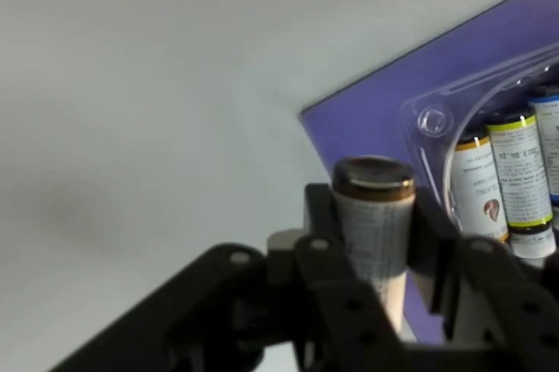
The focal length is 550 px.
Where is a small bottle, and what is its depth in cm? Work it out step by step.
Pixel: (477, 197)
Opposite edges: (451, 192), (498, 182)
Apparent span = √((498 - 451)² + (192 - 182)²) = 48 px
Actual span ≈ 2.4 cm
Depth = focal length × actual span / apparent span = 550 × 2.4 / 48 = 27.5 cm
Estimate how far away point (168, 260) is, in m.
0.314
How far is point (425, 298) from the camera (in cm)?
14.6
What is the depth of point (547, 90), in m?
0.276
